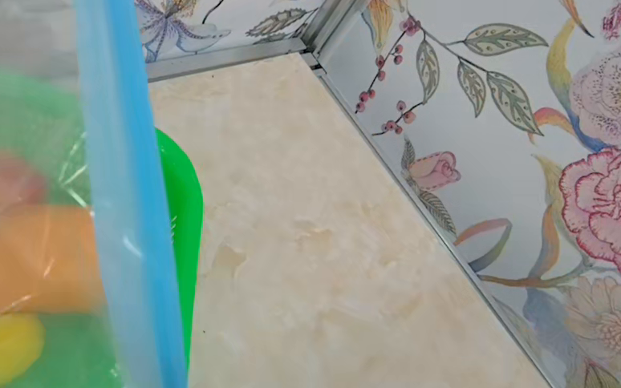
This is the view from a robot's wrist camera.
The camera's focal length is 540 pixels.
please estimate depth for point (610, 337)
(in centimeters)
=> It's about 71.0cm away.
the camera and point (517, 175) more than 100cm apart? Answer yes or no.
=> no
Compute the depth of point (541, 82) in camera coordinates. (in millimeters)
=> Somewhere near 689mm.
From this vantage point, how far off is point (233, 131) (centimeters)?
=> Close to 62.1cm.
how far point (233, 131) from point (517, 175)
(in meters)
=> Best guess: 0.356m.
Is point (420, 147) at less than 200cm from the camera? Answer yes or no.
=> yes
